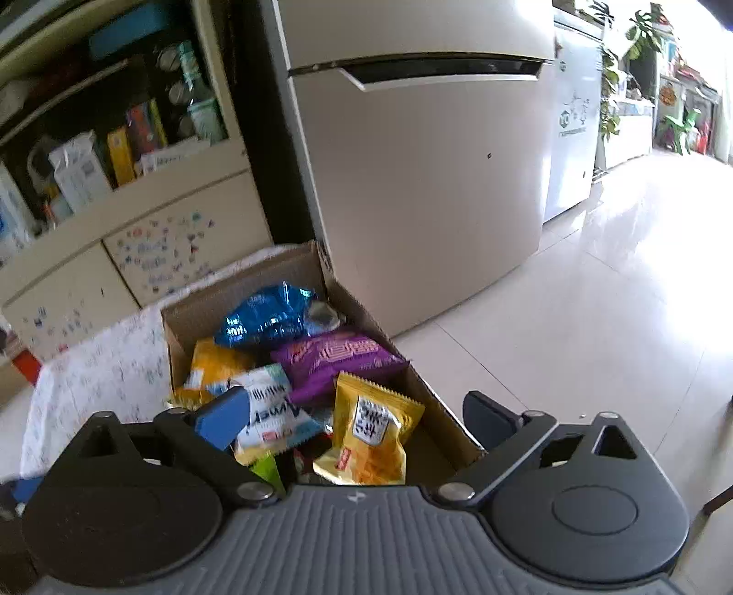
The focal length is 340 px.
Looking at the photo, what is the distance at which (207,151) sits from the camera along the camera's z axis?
0.44 m

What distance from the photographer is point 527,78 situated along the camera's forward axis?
0.50 m

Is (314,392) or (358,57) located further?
(358,57)

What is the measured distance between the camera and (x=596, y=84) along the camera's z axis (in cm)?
74.6

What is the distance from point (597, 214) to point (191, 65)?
1.38 meters

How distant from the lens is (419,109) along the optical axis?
0.45m

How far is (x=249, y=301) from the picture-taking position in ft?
1.02

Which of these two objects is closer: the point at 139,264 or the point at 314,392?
the point at 314,392

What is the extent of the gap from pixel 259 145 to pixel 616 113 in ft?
4.94

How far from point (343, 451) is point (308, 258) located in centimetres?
23.8

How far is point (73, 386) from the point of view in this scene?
394 millimetres

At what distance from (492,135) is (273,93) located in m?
0.40

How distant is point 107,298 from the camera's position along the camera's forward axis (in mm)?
470

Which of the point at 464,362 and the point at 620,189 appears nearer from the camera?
the point at 464,362

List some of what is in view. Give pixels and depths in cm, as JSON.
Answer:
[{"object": "purple packet", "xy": [339, 359], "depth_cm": 25.2}, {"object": "white-blue-yellow packet", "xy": [270, 412], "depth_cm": 23.3}, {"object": "fridge", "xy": [422, 183], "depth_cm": 53.3}, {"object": "cardboard box", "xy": [206, 311], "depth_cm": 35.2}, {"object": "cream cabinet", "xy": [138, 256], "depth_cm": 46.6}]

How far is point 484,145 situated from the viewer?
547mm

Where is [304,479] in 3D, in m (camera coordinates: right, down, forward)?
(-0.035, 0.113, 0.210)

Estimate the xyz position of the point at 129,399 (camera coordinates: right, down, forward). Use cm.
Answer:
(-29.1, 11.1, 36.0)
